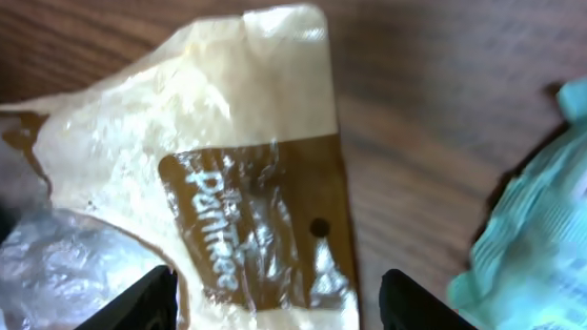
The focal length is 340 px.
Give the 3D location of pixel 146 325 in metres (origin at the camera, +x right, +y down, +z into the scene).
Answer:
(-0.030, 0.033, 0.070)

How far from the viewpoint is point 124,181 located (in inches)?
5.43

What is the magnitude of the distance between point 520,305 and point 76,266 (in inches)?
6.91

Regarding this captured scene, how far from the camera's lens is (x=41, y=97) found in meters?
0.157

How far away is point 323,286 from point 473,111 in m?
0.084

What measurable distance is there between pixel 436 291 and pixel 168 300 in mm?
97

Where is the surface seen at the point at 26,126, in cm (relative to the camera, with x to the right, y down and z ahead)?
(-11.9, -1.7, 14.9)

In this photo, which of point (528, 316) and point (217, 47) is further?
point (217, 47)

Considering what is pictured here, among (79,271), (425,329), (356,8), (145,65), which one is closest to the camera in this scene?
(425,329)

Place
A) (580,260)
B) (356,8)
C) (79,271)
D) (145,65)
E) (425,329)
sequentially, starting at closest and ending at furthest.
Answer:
(425,329) < (580,260) < (356,8) < (145,65) < (79,271)

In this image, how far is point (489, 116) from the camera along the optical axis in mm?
109

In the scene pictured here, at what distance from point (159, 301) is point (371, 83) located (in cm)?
9.1

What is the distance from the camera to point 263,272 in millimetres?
137

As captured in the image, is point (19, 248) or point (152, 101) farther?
point (19, 248)

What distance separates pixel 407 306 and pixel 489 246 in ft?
0.168

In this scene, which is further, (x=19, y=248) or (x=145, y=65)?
(x=19, y=248)

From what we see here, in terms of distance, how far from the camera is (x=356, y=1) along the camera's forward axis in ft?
0.364

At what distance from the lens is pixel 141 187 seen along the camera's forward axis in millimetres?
137

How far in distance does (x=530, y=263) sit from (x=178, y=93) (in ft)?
0.414

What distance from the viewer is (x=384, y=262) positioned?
13.1cm

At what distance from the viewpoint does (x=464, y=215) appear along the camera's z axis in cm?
11.9

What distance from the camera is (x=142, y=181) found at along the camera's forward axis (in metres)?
0.136

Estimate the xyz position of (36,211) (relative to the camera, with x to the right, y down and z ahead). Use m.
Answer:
(-0.117, 0.021, 0.152)
